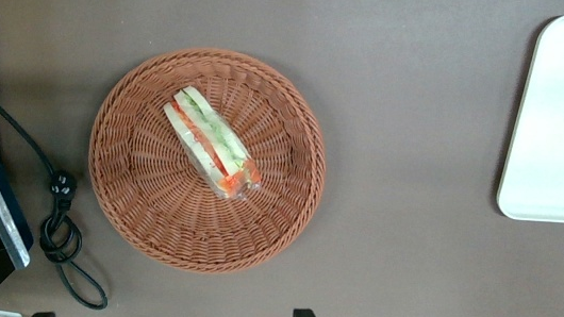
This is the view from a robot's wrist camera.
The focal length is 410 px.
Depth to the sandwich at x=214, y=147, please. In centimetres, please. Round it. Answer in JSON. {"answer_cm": 45}
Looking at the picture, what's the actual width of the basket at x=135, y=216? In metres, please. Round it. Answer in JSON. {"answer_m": 0.29}
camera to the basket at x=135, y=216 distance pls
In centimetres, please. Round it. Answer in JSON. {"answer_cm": 56}
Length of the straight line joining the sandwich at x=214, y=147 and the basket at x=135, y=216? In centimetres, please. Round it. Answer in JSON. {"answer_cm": 18}
